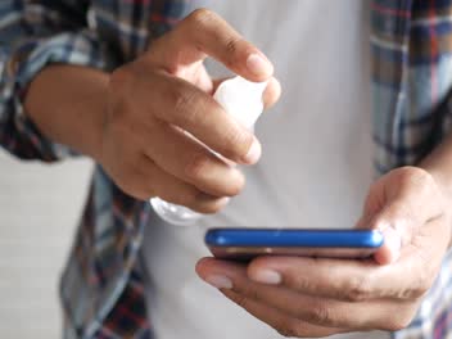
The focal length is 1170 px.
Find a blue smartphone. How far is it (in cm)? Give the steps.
Location: (292, 243)
Edge pixels: (204, 242), (383, 242)
Size in the image = 383 − 204 = 179 px
Real size ≈ 7.7 cm
Depth = focal length × real size ÷ size in the image = 1170 × 7.7 ÷ 179 = 50.3 cm
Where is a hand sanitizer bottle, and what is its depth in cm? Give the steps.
Location: (243, 112)
Edge pixels: (168, 222), (252, 82)
Size in the image = √((252 − 168)² + (222 − 82)²) = 163 px
Real size ≈ 8.5 cm
Depth = focal length × real size ÷ size in the image = 1170 × 8.5 ÷ 163 = 61.0 cm
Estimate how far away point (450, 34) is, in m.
0.748
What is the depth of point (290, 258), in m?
0.531
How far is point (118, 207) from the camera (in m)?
0.806
